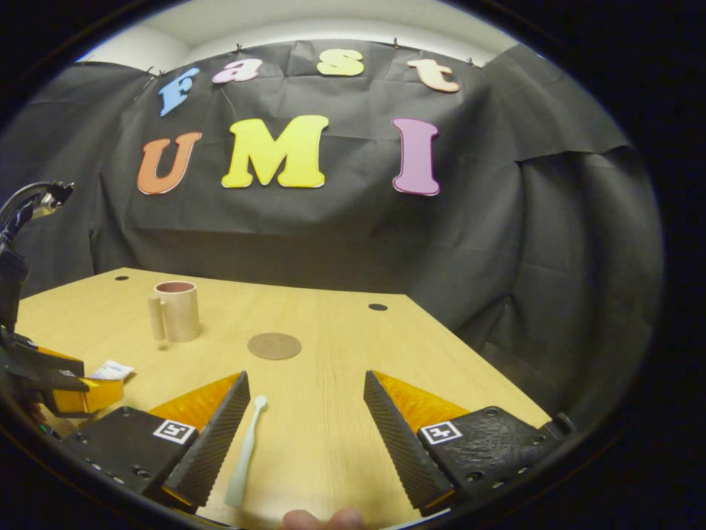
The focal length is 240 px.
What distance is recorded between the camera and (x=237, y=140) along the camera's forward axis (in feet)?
2.179

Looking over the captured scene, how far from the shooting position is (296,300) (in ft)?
2.011

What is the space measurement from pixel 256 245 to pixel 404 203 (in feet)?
1.614

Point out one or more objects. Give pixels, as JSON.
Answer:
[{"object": "toothbrush", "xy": [245, 449]}]

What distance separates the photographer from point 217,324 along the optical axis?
1.324 ft

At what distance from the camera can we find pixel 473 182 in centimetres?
69.6

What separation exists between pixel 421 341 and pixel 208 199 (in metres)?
0.797

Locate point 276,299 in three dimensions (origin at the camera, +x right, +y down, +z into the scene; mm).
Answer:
(-204, 105, 607)

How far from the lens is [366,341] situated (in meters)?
0.429

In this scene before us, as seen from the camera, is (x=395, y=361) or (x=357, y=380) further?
(x=395, y=361)

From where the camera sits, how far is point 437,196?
0.703m

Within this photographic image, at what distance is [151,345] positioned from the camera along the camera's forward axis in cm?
26.2

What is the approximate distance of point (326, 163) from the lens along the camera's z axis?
69.0 centimetres

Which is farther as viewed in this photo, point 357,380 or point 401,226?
point 401,226

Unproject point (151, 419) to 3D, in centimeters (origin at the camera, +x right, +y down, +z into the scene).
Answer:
(-7.9, 7.3, 4.7)

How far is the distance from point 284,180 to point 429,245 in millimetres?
524

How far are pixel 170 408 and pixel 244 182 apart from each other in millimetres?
780

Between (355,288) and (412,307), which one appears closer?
(412,307)
